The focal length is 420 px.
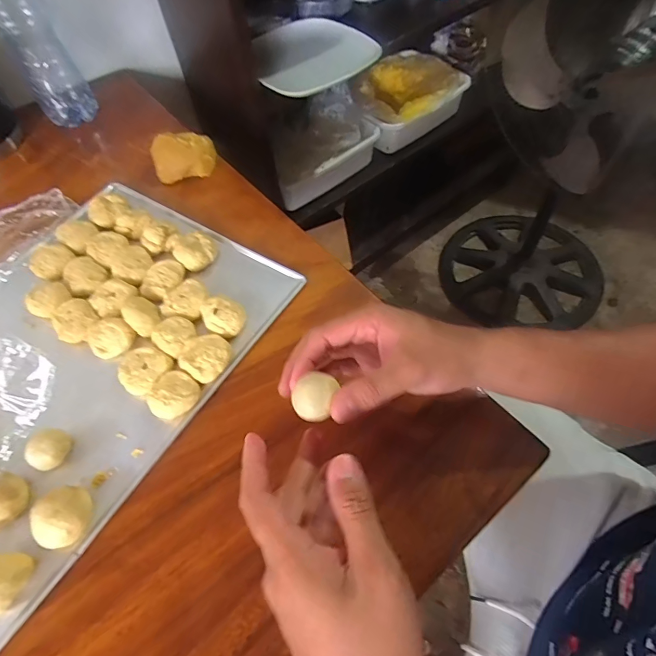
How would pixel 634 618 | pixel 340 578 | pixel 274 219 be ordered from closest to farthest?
pixel 340 578 < pixel 634 618 < pixel 274 219

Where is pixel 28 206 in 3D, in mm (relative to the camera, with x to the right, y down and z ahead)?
(-403, -164, 563)

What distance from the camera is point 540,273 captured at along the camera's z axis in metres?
1.354

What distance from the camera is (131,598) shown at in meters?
0.330

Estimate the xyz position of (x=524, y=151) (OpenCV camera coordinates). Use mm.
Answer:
(484, -434, 1026)

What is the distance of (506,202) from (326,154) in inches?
37.16

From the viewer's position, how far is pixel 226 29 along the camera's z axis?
620 mm

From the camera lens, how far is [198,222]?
54.0cm

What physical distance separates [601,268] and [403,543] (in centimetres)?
136.6

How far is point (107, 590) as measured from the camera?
1.089 ft

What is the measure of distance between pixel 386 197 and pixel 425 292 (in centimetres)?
42.1

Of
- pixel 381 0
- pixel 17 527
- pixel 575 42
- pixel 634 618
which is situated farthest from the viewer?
pixel 575 42

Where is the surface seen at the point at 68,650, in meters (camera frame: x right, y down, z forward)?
(-0.196, 0.243, 0.315)

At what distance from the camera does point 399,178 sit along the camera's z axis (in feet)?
4.859

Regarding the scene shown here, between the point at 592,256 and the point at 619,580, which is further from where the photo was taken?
the point at 592,256

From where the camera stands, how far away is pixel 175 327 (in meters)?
0.434

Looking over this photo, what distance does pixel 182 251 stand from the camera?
485 mm

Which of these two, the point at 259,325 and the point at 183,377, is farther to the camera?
the point at 259,325

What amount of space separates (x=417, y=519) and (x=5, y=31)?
792mm

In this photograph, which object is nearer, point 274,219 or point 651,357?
point 651,357

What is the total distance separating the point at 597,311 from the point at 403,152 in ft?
2.649

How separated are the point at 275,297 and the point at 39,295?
0.853 feet

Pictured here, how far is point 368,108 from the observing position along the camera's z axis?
990 mm
